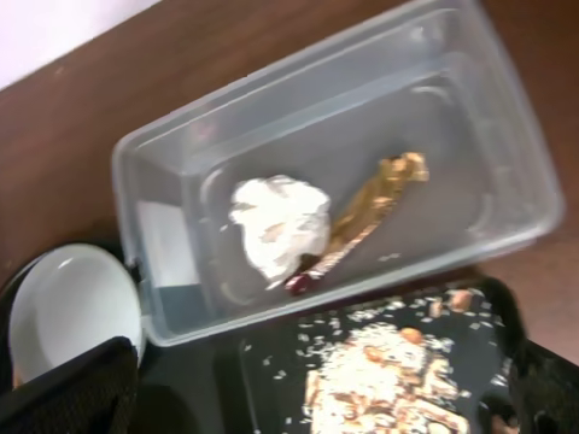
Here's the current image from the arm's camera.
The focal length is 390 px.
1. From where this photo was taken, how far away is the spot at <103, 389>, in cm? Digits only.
8.5
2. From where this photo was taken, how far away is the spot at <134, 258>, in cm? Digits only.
33.7
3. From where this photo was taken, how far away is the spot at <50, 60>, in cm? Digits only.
55.7
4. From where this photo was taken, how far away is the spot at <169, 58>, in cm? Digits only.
48.7
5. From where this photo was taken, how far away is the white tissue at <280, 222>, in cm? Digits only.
34.9
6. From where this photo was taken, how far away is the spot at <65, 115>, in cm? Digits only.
53.7
